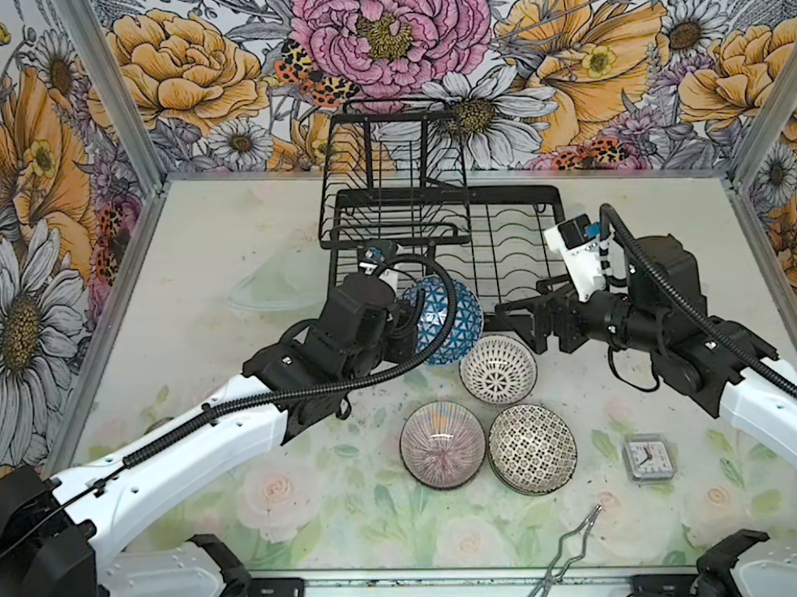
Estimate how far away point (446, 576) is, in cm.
79.2
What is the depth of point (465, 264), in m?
1.074
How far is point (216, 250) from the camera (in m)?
1.117
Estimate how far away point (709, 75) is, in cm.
110.9
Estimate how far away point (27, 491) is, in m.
0.429
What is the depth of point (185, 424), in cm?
50.2
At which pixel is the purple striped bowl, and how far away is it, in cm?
(443, 445), 86.7 cm
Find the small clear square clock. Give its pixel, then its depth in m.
(649, 458), 0.858 m
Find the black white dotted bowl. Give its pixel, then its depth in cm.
(533, 450), 85.8 cm
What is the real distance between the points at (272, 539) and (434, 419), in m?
0.262
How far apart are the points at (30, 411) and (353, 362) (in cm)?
57.5
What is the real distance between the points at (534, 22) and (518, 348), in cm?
53.5
